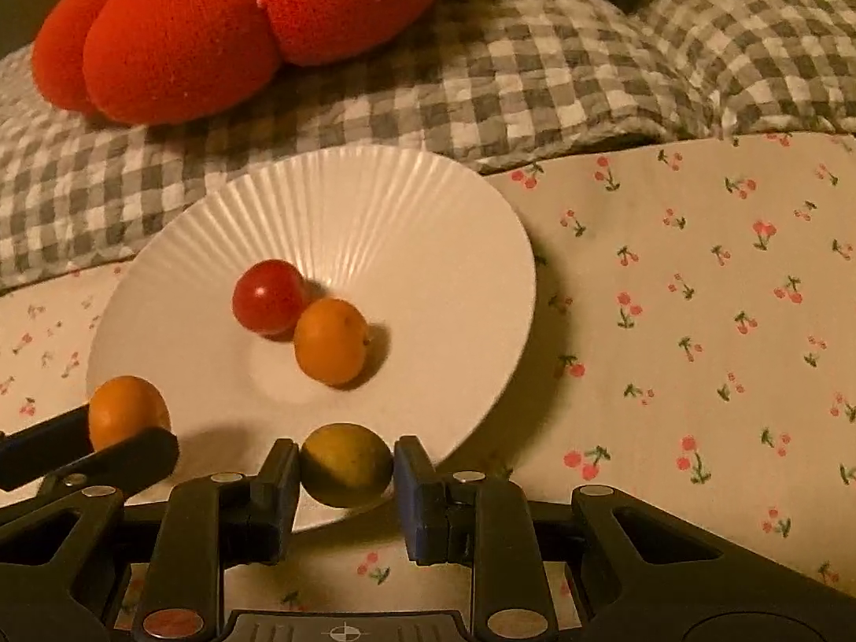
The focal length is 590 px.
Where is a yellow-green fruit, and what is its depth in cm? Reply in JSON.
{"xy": [344, 461], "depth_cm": 13.1}
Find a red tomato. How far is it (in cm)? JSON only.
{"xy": [269, 297], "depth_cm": 27.2}
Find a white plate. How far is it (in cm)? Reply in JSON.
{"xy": [400, 234], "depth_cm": 28.6}
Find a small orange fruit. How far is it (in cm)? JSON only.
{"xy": [125, 404], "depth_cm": 19.6}
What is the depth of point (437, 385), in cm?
22.3
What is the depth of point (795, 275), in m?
0.216
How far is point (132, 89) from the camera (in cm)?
31.3
